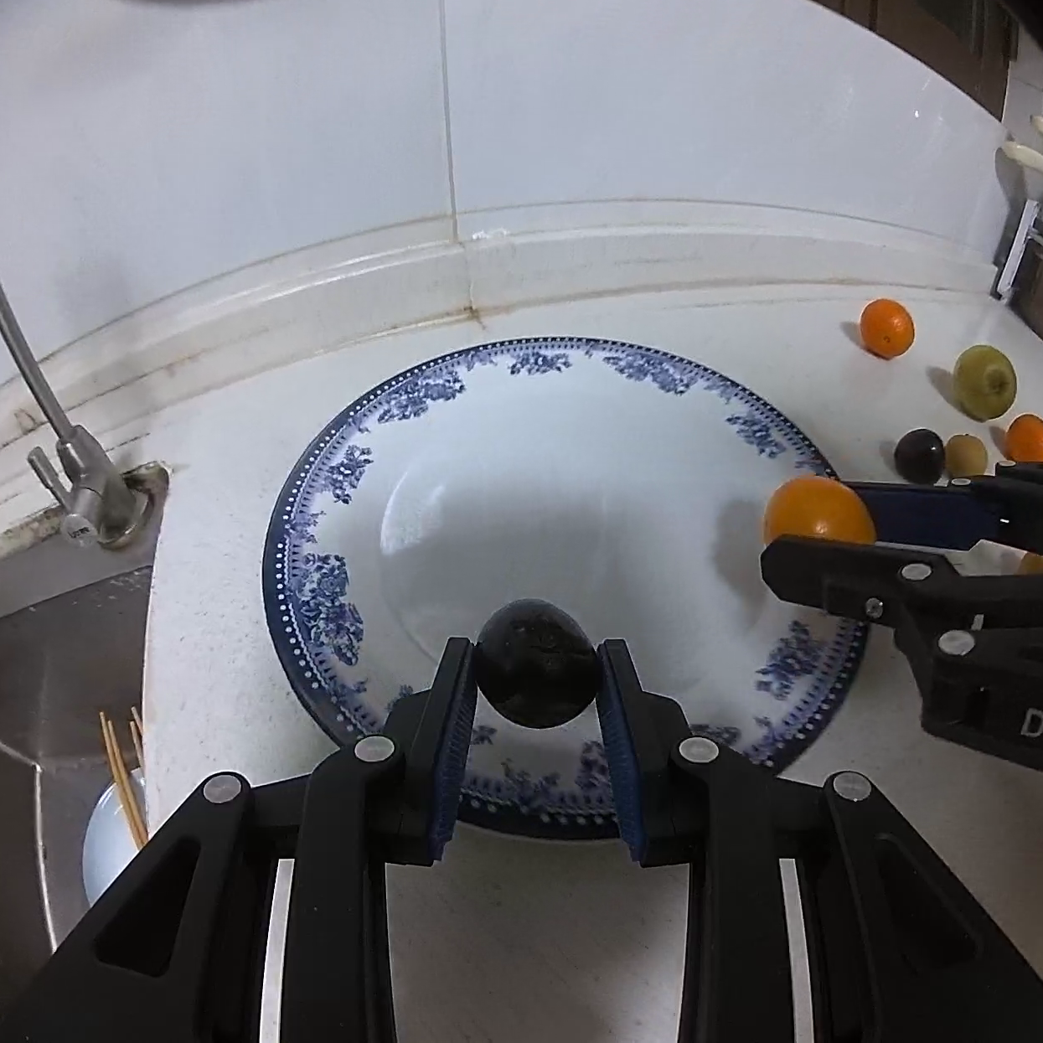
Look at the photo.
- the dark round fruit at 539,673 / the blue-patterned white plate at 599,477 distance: 106 millimetres
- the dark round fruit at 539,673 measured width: 29 millimetres
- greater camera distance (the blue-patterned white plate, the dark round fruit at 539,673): the blue-patterned white plate
